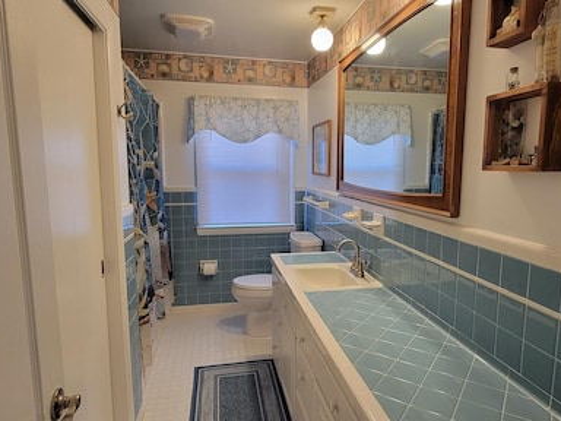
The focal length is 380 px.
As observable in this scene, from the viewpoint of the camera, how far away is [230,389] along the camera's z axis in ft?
7.81

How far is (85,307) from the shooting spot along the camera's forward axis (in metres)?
1.41

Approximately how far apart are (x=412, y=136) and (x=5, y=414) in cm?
165

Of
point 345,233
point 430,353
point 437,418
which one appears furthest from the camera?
point 345,233

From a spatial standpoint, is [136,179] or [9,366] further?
[136,179]

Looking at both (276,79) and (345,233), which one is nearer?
(345,233)

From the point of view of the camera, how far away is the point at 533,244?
3.37 ft

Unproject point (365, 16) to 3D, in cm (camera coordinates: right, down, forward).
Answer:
(50, -113, 219)

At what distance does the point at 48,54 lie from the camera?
1.15 m

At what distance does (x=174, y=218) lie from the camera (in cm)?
357

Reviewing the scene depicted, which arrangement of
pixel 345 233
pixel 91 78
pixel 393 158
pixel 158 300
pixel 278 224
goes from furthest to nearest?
pixel 278 224 > pixel 158 300 > pixel 345 233 > pixel 393 158 > pixel 91 78

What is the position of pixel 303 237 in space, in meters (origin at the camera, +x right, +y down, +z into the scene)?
(0.21, 0.24, 3.37)

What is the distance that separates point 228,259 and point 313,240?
89cm

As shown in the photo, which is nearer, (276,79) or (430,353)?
(430,353)

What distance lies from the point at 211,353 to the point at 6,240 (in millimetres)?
2447

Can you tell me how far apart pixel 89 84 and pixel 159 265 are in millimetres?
1778

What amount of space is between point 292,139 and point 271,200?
62 centimetres

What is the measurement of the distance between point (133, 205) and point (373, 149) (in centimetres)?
134

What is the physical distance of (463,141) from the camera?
137cm

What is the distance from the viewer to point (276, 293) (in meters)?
2.48

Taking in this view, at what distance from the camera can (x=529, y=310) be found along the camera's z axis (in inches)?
40.7

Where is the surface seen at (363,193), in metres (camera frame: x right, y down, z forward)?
(0.50, -0.10, 2.27)

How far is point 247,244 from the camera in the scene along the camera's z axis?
368cm
